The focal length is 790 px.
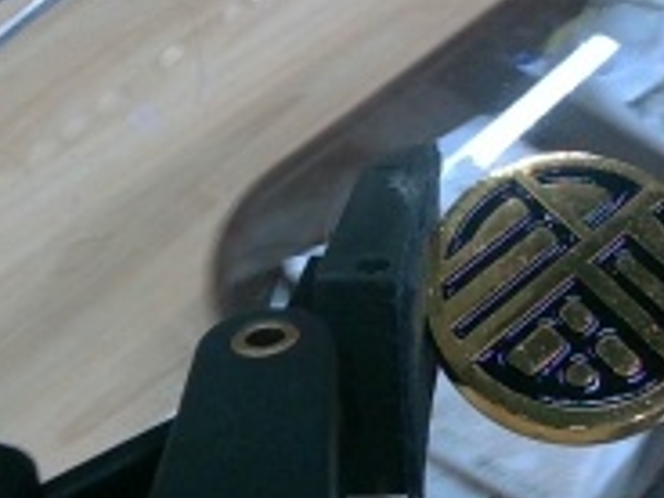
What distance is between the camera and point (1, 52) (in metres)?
0.374

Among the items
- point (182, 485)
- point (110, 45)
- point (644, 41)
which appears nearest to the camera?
point (182, 485)

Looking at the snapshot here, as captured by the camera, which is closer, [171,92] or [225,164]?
[225,164]

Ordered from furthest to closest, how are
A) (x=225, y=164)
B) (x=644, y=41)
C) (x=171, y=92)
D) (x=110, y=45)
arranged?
1. (x=110, y=45)
2. (x=171, y=92)
3. (x=225, y=164)
4. (x=644, y=41)

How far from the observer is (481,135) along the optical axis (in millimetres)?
256

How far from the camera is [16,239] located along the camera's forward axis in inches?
12.24

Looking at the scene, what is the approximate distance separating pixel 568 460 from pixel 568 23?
153 mm

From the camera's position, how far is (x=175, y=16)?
0.371 m

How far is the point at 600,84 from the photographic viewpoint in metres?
0.230

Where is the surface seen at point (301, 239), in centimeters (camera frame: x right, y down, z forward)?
(-0.8, -0.3, 24.5)

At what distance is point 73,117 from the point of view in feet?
1.126

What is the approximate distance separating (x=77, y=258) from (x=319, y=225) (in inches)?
3.97

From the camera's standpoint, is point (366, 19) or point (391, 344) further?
point (366, 19)

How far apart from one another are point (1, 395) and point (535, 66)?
202mm

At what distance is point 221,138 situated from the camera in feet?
1.058

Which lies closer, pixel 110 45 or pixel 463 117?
pixel 463 117

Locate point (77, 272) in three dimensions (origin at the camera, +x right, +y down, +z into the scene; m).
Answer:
(-0.086, 0.007, 0.297)

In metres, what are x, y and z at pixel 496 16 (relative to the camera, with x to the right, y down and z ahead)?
(0.055, -0.078, 0.252)

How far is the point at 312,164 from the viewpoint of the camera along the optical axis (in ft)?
0.760

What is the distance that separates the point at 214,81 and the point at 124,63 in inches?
1.74

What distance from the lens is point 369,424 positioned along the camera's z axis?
0.079 m

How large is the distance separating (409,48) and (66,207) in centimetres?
14.9

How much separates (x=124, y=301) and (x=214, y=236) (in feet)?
0.120
